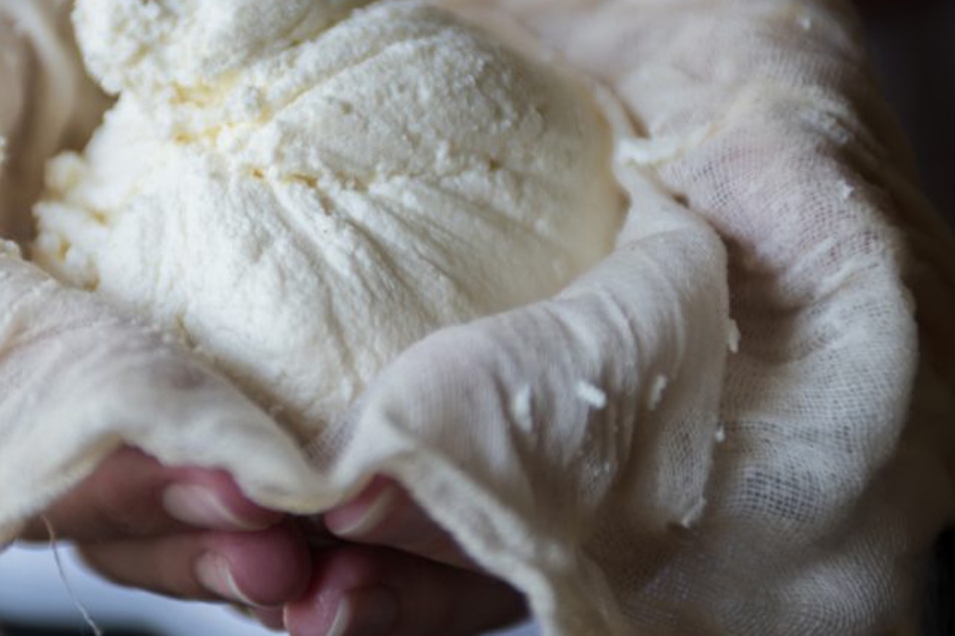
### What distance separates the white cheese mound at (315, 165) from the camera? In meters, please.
Somewhere near 0.422 meters.

